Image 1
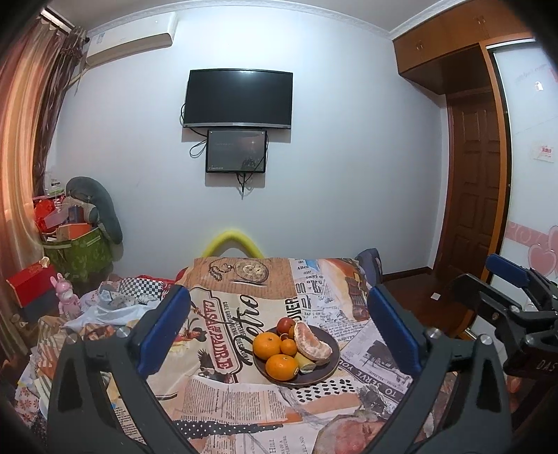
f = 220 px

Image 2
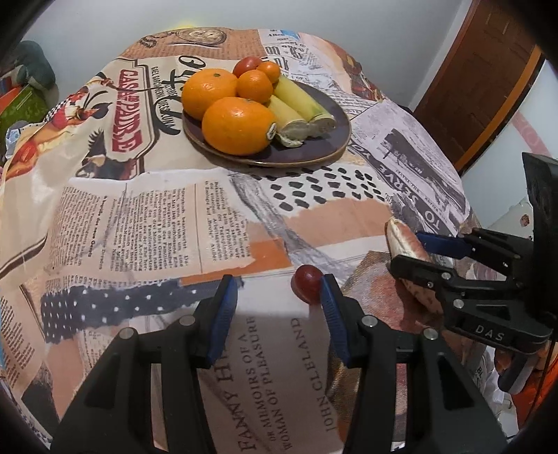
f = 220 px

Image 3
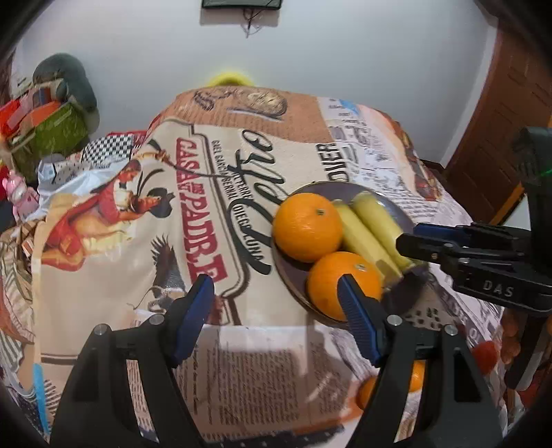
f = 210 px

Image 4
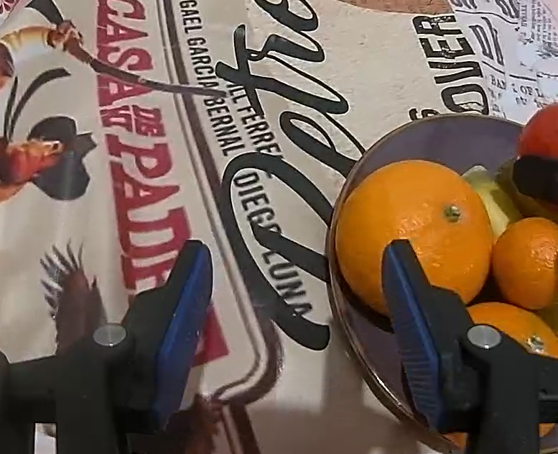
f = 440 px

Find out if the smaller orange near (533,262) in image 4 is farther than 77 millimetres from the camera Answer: Yes
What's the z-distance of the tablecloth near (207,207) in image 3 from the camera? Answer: About 247 millimetres
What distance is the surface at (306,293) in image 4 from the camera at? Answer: About 190 millimetres
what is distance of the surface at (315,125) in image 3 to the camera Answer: About 428 millimetres
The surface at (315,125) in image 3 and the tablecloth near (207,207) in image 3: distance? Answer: About 315 millimetres
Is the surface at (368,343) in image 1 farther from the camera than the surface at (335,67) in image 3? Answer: No
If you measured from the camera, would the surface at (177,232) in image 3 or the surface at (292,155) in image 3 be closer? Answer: The surface at (177,232) in image 3
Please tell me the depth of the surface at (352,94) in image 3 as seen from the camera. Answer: About 1132 millimetres
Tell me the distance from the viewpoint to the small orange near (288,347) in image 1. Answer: About 388 millimetres
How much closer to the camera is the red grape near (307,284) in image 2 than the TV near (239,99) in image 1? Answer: 1103 millimetres
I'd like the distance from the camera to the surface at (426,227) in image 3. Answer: About 160 millimetres
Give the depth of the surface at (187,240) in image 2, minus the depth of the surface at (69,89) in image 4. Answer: -81 millimetres
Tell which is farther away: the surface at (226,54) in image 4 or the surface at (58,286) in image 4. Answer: The surface at (226,54) in image 4
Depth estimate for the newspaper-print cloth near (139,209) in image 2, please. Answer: About 143 millimetres
